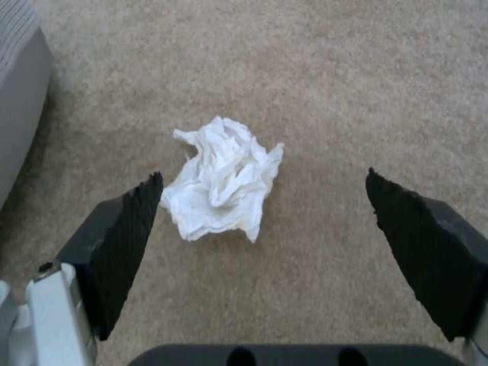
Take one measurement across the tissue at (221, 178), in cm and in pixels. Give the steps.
Actual size ≈ 9.0 cm
Opposite edges: (211, 232), (232, 120)
Apparent size = √((232 − 211)² + (232 − 120)²) = 114 px
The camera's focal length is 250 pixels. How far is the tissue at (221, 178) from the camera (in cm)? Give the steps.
Depth = focal length × actual size ÷ apparent size = 250 × 9.0 ÷ 114 = 19.7 cm
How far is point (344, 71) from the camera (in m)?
0.280
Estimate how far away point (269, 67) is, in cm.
29.4
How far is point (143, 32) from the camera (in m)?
0.358
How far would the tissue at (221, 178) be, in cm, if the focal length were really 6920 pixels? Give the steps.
Depth = focal length × actual size ÷ apparent size = 6920 × 9.0 ÷ 114 = 546.3 cm
